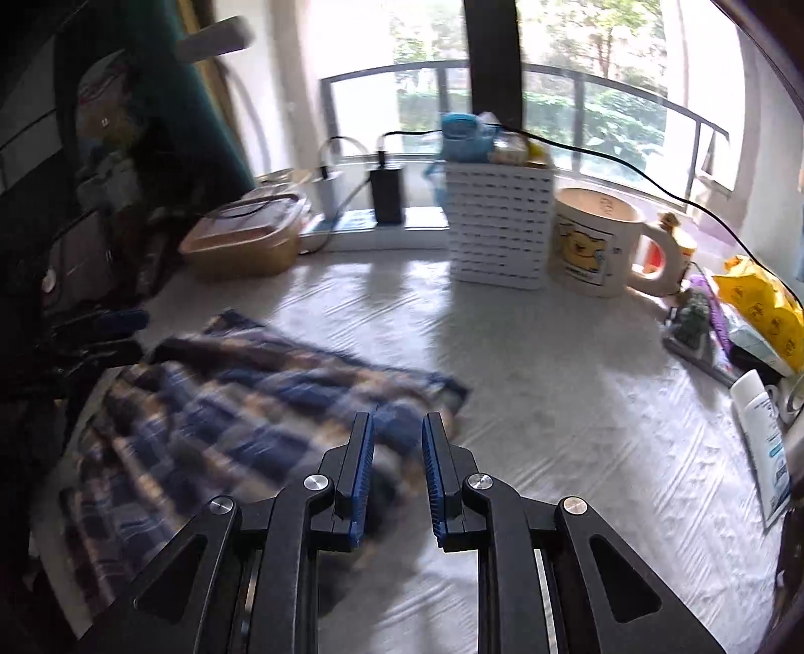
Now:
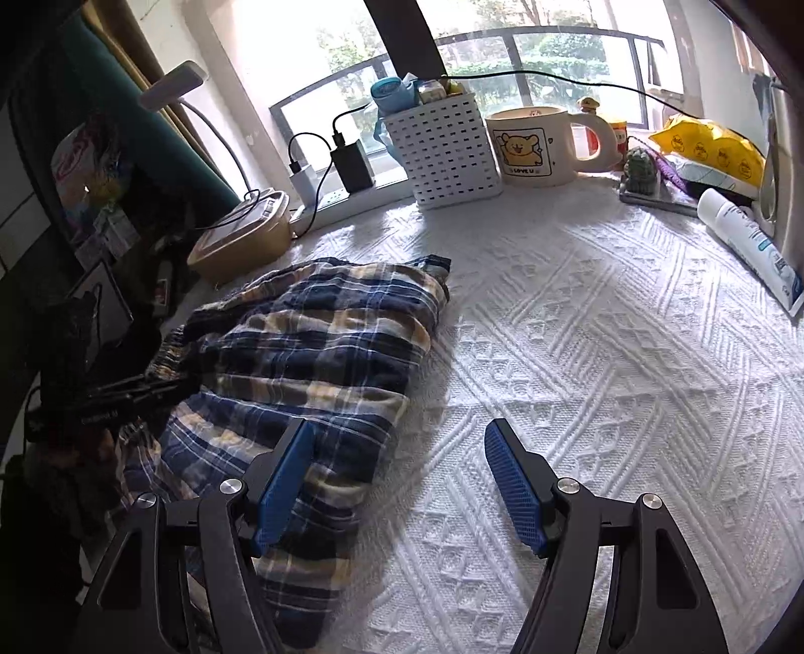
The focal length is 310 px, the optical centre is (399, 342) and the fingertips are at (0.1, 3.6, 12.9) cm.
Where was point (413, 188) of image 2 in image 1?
[448, 246]
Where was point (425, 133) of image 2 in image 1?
[486, 197]
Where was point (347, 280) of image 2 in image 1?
[349, 392]
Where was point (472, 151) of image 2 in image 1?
[531, 235]
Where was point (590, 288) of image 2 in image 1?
[602, 468]
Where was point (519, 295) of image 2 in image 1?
[530, 456]
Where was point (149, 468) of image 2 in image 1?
[103, 509]
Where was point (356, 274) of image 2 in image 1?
[360, 386]
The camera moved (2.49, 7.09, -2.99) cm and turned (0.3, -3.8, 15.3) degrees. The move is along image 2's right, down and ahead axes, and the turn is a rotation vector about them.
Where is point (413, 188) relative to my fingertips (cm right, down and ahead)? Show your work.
In image 1: (448, 246)
Lens distortion: too large to triangulate
Depth by eye: about 29.9 cm
Right of the camera: about 1.4 cm
Down from the camera: about -16.3 cm
Offset = (right, down, depth) - fingertips = (1.4, -16.3, 29.9) - (0.1, 3.6, 12.9) = (1.3, -19.9, 17.0) cm
Between the fingers? no
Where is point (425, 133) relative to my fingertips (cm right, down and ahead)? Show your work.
In image 1: (486, 197)
Lens distortion: too large to triangulate
Depth by eye: about 24.5 cm
Right of the camera: about 2.5 cm
Down from the camera: about -20.0 cm
Offset = (right, down, depth) - fingertips = (2.5, -20.0, 24.5) - (0.1, 3.6, 12.9) = (2.4, -23.6, 11.6) cm
Between the fingers? no
